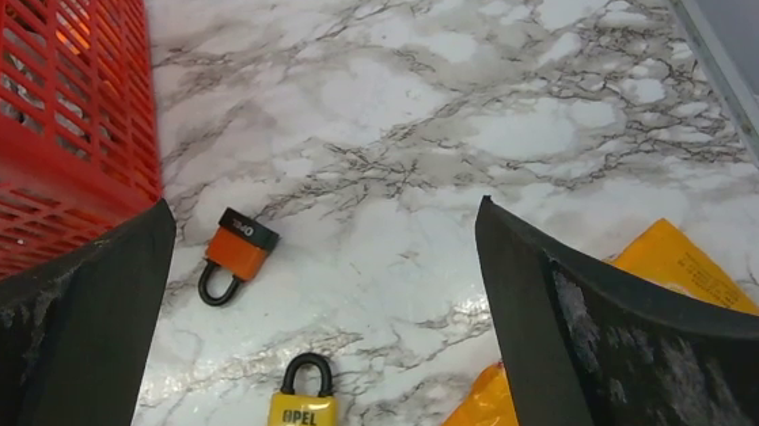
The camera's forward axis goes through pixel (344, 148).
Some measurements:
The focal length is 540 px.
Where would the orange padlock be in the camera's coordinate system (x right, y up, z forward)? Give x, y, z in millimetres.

-77, -72, 404

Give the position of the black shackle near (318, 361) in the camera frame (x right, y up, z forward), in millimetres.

-18, -147, 366

